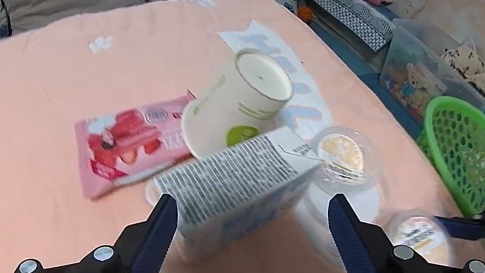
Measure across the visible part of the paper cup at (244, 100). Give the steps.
True size ≈ 10.1 cm
Opposite edges: (193, 155), (279, 64)
Size in the image = sqrt((279 - 193)^2 + (155 - 64)^2) = 125 px
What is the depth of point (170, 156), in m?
0.220
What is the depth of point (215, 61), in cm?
35.5
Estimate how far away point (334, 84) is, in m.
0.359
